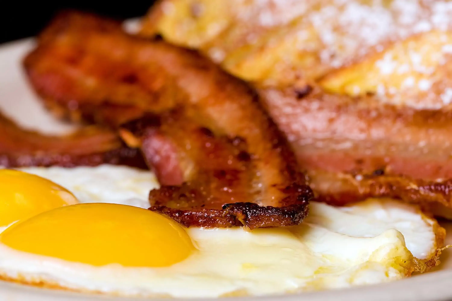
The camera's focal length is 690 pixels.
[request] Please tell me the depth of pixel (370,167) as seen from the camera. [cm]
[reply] approx. 17 centimeters
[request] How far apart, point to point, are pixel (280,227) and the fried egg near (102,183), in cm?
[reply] approx. 5 centimeters
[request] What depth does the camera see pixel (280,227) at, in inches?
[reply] approx. 6 inches
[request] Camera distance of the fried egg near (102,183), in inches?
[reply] approx. 7 inches
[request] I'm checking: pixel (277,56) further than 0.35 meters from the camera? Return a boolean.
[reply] false
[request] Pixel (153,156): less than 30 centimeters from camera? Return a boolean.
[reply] true
